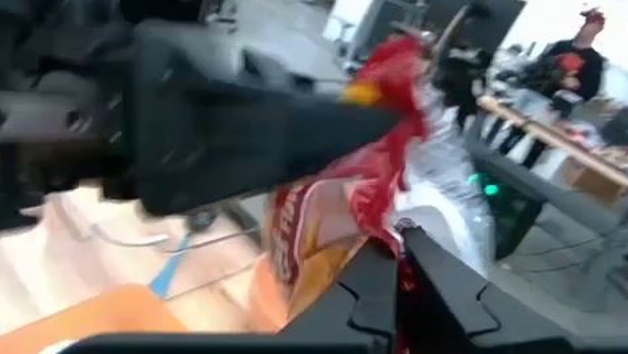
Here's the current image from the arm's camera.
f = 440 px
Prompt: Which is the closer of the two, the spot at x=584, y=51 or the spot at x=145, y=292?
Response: The spot at x=145, y=292, I think.

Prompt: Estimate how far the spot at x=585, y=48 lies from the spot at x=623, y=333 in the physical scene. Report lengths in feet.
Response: I'd say 6.7 ft.

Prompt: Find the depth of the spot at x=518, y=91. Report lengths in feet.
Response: Depth: 9.5 ft.

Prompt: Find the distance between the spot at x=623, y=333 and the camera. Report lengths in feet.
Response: It's roughly 8.5 ft from the lens.

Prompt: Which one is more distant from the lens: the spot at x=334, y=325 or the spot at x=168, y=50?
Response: The spot at x=168, y=50 is deeper.

